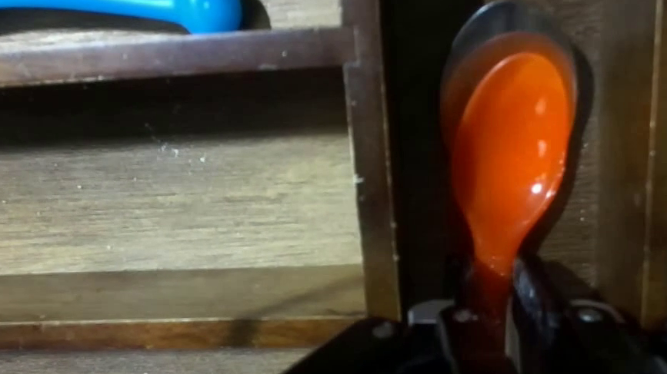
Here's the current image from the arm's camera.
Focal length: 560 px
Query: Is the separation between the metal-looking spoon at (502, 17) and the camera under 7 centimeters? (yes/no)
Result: no
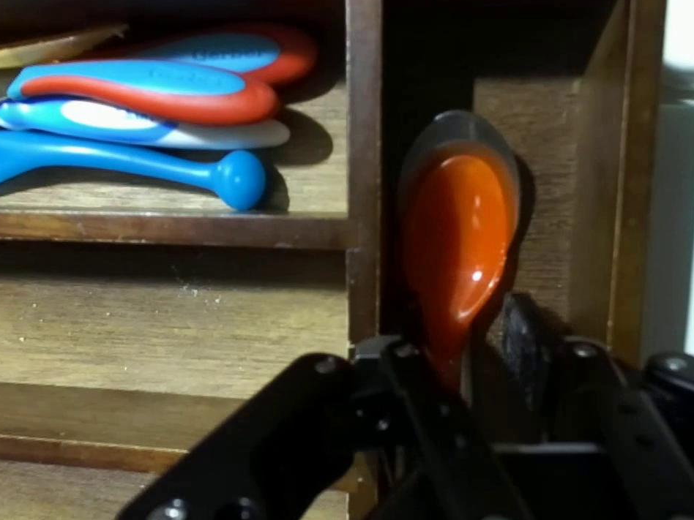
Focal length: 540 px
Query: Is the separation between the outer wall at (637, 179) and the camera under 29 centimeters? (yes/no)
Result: yes
